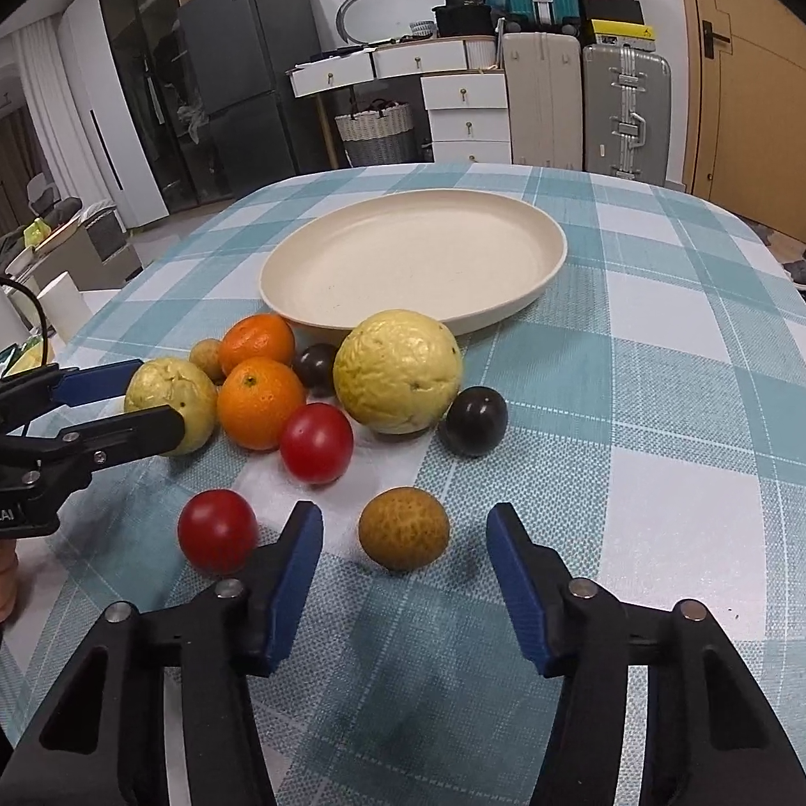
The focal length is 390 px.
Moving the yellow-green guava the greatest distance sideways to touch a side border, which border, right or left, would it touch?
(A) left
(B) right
(B)
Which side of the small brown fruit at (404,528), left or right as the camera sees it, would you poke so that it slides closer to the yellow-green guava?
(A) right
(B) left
(A)
